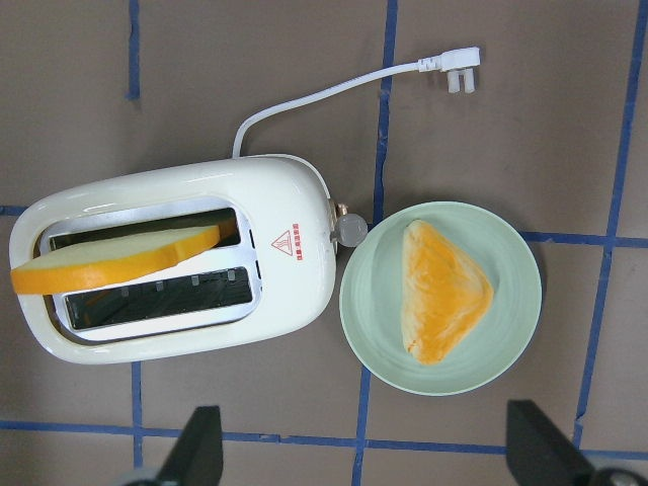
**Check: the pale green plate at pixel (506, 348) nearer than 30 cm to camera?**
no

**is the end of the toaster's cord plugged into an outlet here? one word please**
no

**Estimate the real-world distance between pixel (316, 370) and the white two-slot toaster at pixel (171, 192).**
27.1 cm

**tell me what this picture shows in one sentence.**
a white two-slot toaster with a bread-like slice sticking out of it sits beside a pale green plate holding a triangular orange and white piece of food, on a brown tiled surface with blue lines.

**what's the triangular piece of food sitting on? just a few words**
on the pale green plate

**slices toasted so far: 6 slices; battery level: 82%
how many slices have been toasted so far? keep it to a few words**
6 slices

